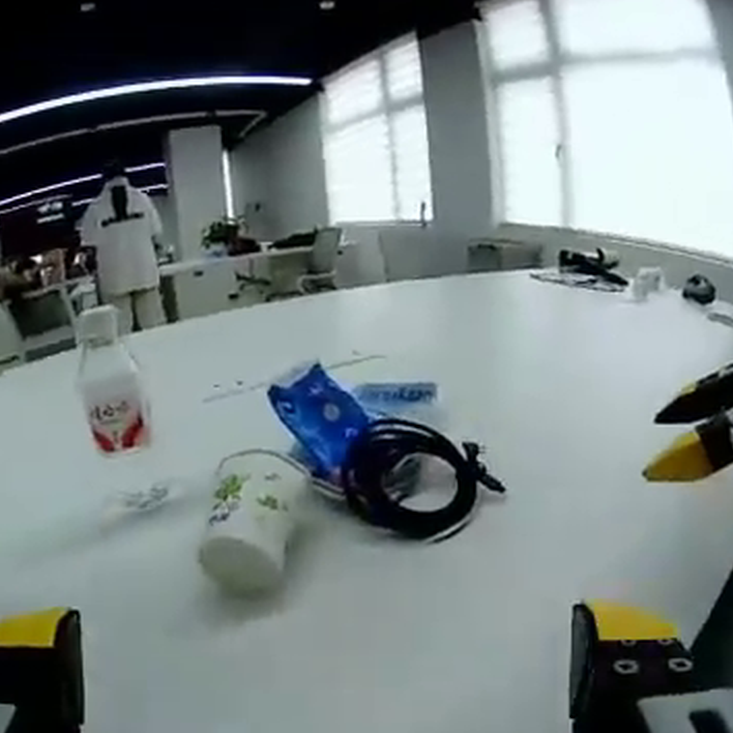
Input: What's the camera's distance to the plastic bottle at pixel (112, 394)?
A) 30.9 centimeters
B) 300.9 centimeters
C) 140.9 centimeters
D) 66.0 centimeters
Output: A) 30.9 centimeters
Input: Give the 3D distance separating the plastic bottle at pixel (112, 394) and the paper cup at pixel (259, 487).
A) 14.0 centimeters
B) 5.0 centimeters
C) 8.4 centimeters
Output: A) 14.0 centimeters
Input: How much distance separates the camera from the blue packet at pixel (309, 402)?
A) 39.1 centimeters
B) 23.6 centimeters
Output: A) 39.1 centimeters
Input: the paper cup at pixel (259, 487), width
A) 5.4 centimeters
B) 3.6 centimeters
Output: A) 5.4 centimeters
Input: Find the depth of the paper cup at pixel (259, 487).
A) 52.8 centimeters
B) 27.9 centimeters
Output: B) 27.9 centimeters
